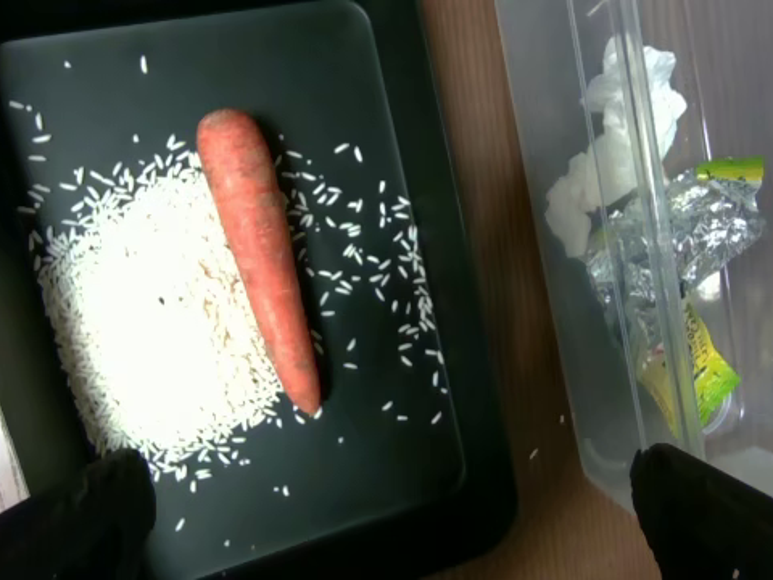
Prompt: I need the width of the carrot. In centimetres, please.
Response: 2.3

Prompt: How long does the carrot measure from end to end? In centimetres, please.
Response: 13.7

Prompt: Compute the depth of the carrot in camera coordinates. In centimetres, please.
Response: 21.5

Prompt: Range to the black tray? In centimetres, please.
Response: 26.7

